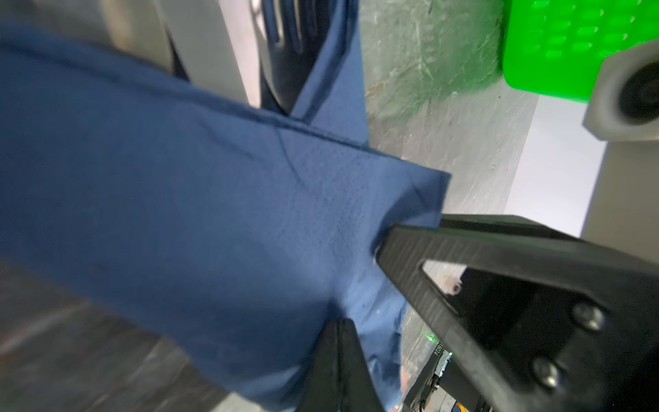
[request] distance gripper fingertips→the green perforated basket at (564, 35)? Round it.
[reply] about 20 cm
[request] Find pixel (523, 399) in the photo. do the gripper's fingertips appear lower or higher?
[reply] higher
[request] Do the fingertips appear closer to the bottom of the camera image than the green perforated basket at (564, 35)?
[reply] yes
